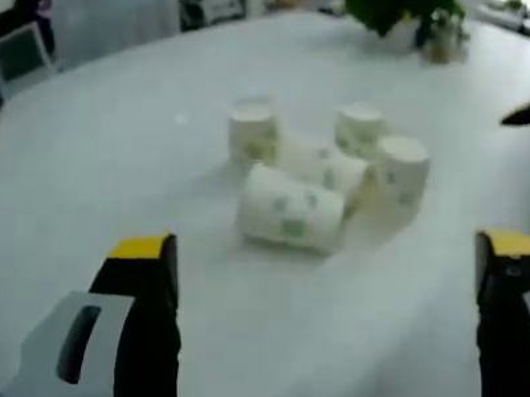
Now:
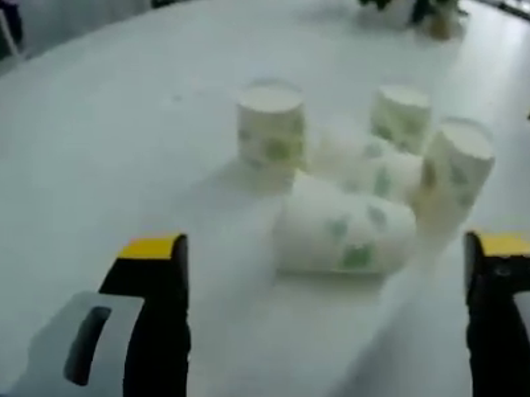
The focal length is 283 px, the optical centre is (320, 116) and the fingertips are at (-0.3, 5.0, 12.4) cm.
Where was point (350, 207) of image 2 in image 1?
[292, 191]
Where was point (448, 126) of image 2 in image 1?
[395, 137]
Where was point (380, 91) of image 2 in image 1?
[341, 109]
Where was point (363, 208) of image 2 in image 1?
[302, 193]
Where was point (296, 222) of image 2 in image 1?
[251, 201]
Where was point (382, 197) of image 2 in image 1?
[326, 189]
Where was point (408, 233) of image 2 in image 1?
[334, 214]
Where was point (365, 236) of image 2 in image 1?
[299, 213]
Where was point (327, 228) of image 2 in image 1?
[271, 204]
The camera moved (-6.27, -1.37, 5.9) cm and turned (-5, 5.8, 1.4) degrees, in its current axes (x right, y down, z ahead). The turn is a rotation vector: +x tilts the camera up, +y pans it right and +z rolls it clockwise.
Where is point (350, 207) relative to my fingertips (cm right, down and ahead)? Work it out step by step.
In image 1: (292, 191)
Lens distortion: small
Without the rotation = (292, 191) rotated by (5, -5.8, -1.4) degrees = (265, 167)
Shift in x = 265 − 350 = -85 px
Pixels from centre = 265 − 320 = -55 px
Depth = (focal length × move right − pixels from centre × move ahead) / shift = (283 × (-6.27) − (-55) × 5.9) / (-85) = (-1774.41 − (-324.5)) / (-85) = -1449.91 / (-85) = 17.1 cm
Right of the camera ≈ 1.9 cm
Down from the camera ≈ 5.7 cm
From the fingertips = (right, down, depth) − fingertips = (1.9, 5.7, 17.1) − (-0.3, 5.0, 12.4) = (2.2, 0.7, 4.7) cm
If I closed now, would that point be between the fingertips? no
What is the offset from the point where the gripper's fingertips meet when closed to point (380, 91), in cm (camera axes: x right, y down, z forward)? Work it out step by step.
In image 1: (341, 109)
Lens distortion: small
Without the rotation = (341, 109) rotated by (5, -5.8, -1.4) degrees = (312, 84)
Shift in x = 312 − 380 = -68 px
Pixels from centre = 312 − 320 = -8 px
Depth = (focal length × move right − pixels from centre × move ahead) / shift = (283 × (-6.27) − (-8) × 5.9) / (-68) = (-1774.41 − (-47.2)) / (-68) = -1727.21 / (-68) = 25.4 cm
Right of the camera ≈ 5.5 cm
Down from the camera ≈ -2.3 cm
From the fingertips = (right, down, depth) − fingertips = (5.5, -2.3, 25.4) − (-0.3, 5.0, 12.4) = (5.8, -7.3, 13.0) cm
If I closed now, would that point be between the fingertips? no
